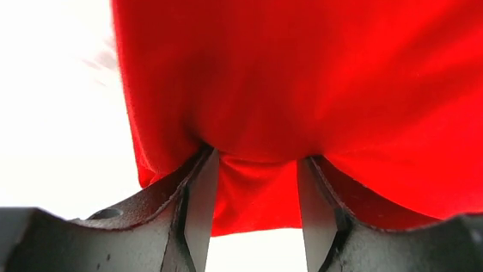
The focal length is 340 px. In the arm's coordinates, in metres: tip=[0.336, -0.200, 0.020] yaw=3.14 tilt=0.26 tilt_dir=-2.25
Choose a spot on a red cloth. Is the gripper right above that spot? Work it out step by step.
Red cloth: pixel (350, 31)
Going straight down, the gripper lands at: (254, 148)
Error right in the picture ≈ 0.031 m
Error up in the picture ≈ 0.058 m
Picture right, in the arm's axes = (cos(yaw), sin(yaw)) = (cos(3.14), sin(3.14)) = (-1.000, 0.002)
Picture up, in the arm's axes = (-sin(yaw), cos(yaw)) = (-0.002, -1.000)
Move = error right · picture right + error up · picture up = 0.031 · (-1.000, 0.002) + 0.058 · (-0.002, -1.000) = (-0.031, -0.058) m
New position = tip + move = (0.336, -0.200) + (-0.031, -0.058) = (0.305, -0.258) m
Length of the move = √((-0.031)² + (-0.058)²) = 0.066 m
Lined up (within 0.02 m)? 0.066 ≥ 0.02, so no
